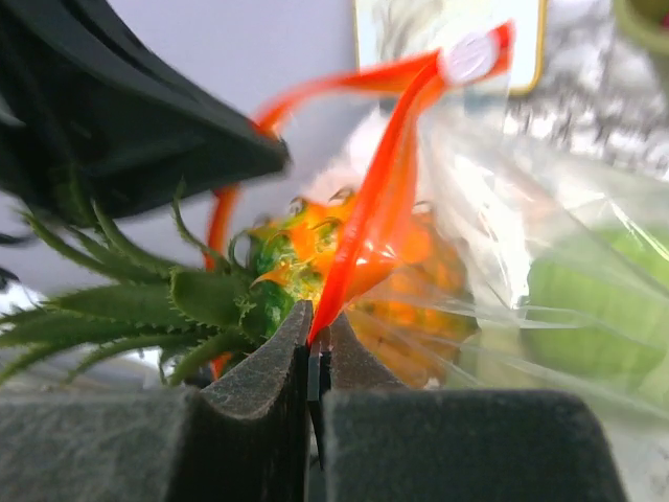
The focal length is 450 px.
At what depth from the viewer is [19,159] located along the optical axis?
173 millimetres

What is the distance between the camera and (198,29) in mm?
589

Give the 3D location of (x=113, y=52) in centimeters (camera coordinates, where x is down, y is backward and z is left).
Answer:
(-7.8, -17.9, 8.7)

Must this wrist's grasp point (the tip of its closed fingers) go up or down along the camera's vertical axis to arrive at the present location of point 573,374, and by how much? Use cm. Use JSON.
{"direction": "down", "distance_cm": 7.6}

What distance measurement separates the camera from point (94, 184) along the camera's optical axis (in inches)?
7.43

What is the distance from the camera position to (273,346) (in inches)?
4.02

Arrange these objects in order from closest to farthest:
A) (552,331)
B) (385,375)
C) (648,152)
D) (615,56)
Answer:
(385,375) < (552,331) < (648,152) < (615,56)

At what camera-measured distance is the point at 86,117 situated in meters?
0.178

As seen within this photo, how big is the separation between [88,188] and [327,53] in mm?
571

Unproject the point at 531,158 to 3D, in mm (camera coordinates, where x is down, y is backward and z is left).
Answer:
(-96, -469, -206)

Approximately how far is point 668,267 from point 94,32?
1.309ft

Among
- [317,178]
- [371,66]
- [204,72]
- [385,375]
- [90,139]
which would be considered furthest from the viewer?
[317,178]

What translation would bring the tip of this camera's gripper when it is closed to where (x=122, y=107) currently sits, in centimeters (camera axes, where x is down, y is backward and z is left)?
(-7.5, -2.7, 7.7)

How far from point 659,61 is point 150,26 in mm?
543

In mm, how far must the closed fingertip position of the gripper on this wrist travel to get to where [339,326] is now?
33

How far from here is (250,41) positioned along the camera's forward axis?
0.625 meters

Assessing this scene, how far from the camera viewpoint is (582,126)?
0.455 metres

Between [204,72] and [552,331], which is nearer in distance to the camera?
[552,331]

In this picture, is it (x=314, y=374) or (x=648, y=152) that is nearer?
(x=314, y=374)

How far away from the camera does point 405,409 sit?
33 millimetres

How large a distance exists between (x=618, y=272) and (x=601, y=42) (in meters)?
0.285

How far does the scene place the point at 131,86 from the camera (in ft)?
0.549

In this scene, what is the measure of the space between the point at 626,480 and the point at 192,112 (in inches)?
13.90

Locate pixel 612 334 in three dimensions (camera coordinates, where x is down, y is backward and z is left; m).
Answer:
(0.064, -0.341, -0.212)

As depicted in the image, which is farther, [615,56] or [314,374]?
[615,56]

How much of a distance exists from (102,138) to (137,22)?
18.27 inches

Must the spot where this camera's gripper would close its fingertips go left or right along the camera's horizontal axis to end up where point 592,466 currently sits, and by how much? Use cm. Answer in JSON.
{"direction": "right", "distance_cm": 2.3}
